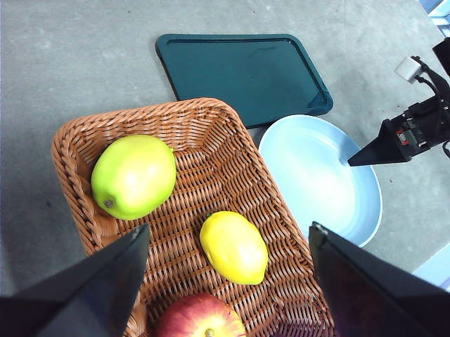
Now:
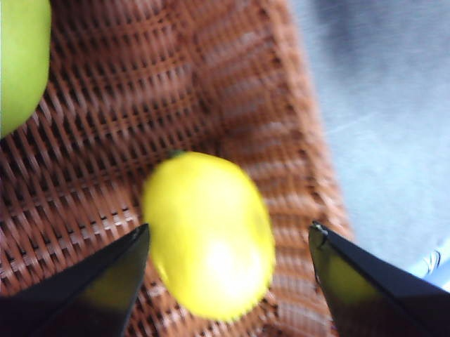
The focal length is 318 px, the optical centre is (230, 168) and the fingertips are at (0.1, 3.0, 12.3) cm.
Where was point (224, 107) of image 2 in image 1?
[237, 195]
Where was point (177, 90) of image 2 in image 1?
[215, 192]
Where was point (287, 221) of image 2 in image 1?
[278, 245]
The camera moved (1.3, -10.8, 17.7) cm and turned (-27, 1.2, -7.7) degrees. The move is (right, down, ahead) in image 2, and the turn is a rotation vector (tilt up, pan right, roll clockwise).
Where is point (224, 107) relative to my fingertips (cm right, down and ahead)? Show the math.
Match in image 1: (237, 195)
Lens distortion: small
Without the rotation = (237, 195) rotated by (27, -1.2, 7.7) degrees = (237, 39)
Parallax in y = 39 − 107 = -68 px
Pixels from centre = 39 − 168 = -129 px
Depth = (focal length × move down − pixels from centre × move ahead) ÷ parallax = (318 × (-10.8) − (-129) × 17.7) ÷ (-68) = (-3434.4 − (-2283.3)) ÷ (-68) = -1151.1 ÷ (-68) = 16.9 cm
Right of the camera = (x − centre x) × depth ÷ focal length = (224 − 230) × 16.9 ÷ 318 = -0.3 cm
Down from the camera = (y − centre y) × depth ÷ focal length = (107 − 168) × 16.9 ÷ 318 = -3.2 cm
From the fingertips = (right, down, depth) − fingertips = (-0.3, -3.2, 16.9) − (0.1, 3.0, 12.3) = (-0.4, -6.2, 4.6) cm
If I closed now, would that point be between the fingertips? no
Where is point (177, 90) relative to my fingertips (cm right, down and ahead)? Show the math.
Match in image 1: (215, 192)
Lens distortion: small
Without the rotation = (215, 192) rotated by (27, -1.2, 7.7) degrees = (214, 32)
Parallax in y = 32 − 90 = -58 px
Pixels from centre = 32 − 168 = -136 px
Depth = (focal length × move down − pixels from centre × move ahead) ÷ parallax = (318 × (-10.8) − (-136) × 17.7) ÷ (-58) = (-3434.4 − (-2407.2)) ÷ (-58) = -1027.2 ÷ (-58) = 17.7 cm
Right of the camera = (x − centre x) × depth ÷ focal length = (177 − 230) × 17.7 ÷ 318 = -2.9 cm
Down from the camera = (y − centre y) × depth ÷ focal length = (90 − 168) × 17.7 ÷ 318 = -4.3 cm
From the fingertips = (right, down, depth) − fingertips = (-2.9, -4.3, 17.7) − (0.1, 3.0, 12.3) = (-3.0, -7.3, 5.4) cm
If I closed now, would that point be between the fingertips? no
